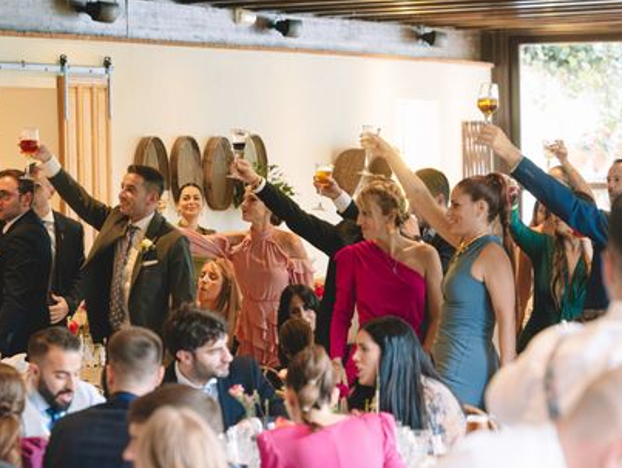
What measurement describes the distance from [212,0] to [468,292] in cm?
693

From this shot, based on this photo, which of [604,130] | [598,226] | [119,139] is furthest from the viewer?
[604,130]

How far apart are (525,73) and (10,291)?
36.3ft

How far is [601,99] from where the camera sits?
1777 cm

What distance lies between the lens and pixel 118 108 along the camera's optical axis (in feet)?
40.3

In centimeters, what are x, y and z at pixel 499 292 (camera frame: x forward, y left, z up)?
(639, -74, -23)

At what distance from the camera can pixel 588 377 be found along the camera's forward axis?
269 cm

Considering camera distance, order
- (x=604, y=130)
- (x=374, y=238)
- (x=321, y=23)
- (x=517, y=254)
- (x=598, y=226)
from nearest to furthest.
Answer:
(x=598, y=226), (x=374, y=238), (x=517, y=254), (x=321, y=23), (x=604, y=130)

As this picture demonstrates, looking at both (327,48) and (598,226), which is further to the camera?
(327,48)

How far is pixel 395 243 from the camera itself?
694 cm

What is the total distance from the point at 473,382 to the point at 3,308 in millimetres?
2553

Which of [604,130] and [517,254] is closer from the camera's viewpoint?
[517,254]

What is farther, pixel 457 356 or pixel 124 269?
pixel 124 269

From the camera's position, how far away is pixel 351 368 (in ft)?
22.3

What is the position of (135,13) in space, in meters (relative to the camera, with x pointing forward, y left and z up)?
(12.50, 1.35, 1.70)

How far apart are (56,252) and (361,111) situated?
7171 millimetres

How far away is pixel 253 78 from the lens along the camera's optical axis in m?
13.8

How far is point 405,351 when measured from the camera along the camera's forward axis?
18.5ft

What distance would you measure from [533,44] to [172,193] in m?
6.52

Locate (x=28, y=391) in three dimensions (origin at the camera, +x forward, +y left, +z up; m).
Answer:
(5.49, 0.96, -0.53)

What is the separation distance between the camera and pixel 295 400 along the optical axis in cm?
490

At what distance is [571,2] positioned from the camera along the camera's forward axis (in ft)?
45.2

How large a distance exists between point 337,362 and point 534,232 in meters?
1.19
